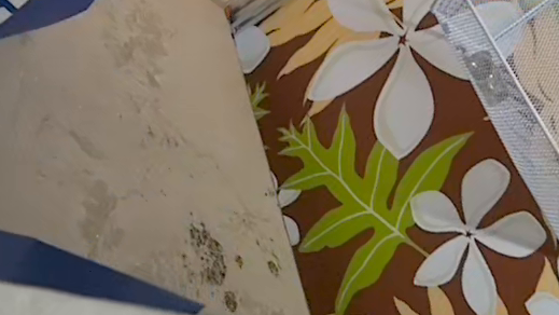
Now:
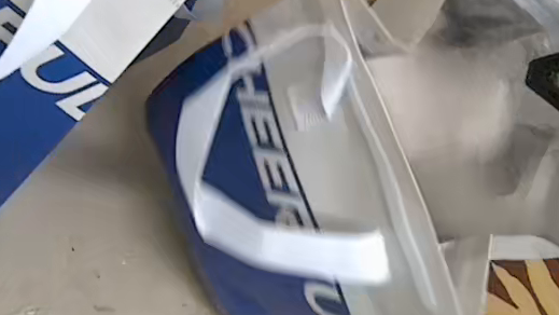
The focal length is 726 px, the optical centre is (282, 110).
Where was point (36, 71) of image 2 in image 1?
out of view
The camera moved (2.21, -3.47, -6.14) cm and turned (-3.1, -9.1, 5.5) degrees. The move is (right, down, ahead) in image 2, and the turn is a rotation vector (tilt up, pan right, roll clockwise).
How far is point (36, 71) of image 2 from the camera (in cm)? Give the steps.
In image 1: out of view, so can't triangulate
Depth ~ 35.2 cm
